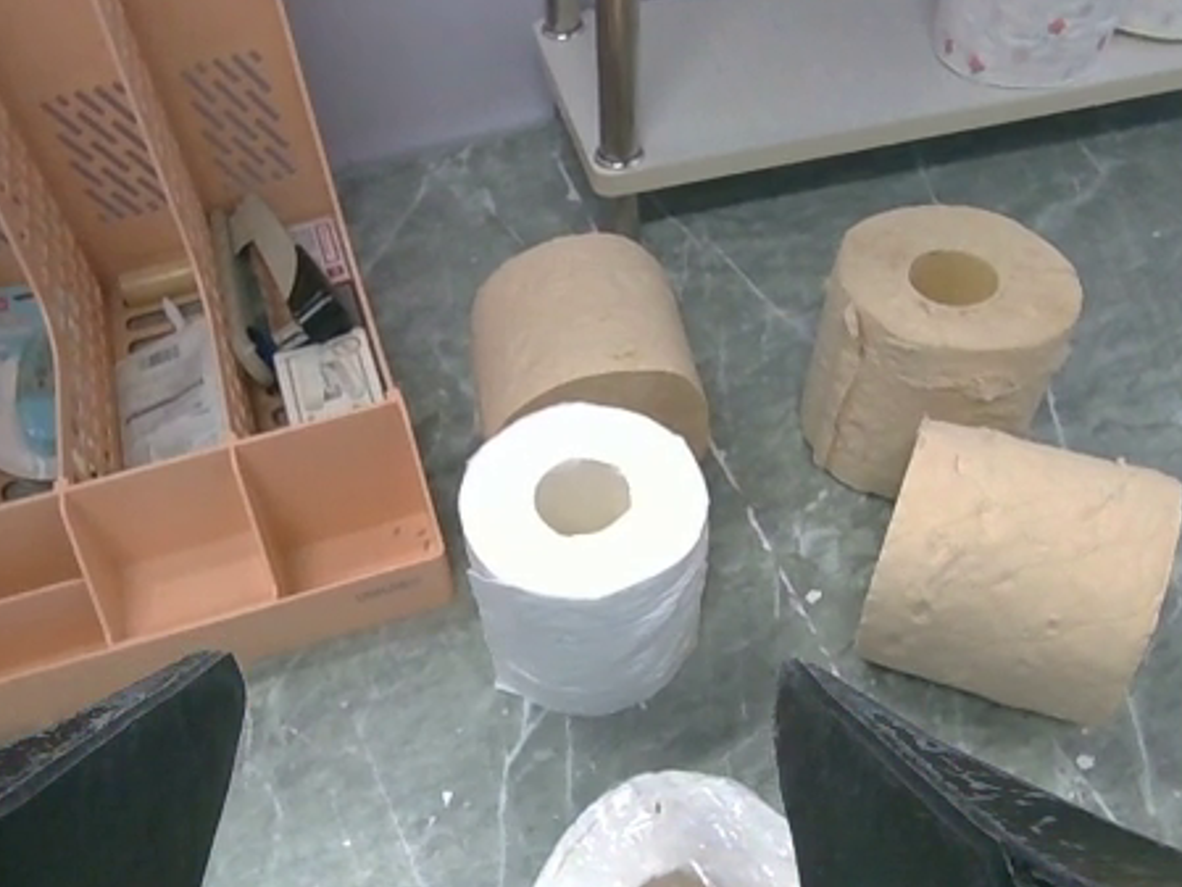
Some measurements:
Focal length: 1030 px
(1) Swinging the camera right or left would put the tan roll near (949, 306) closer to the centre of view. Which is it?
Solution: right
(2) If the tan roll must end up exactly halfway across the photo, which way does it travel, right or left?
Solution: left
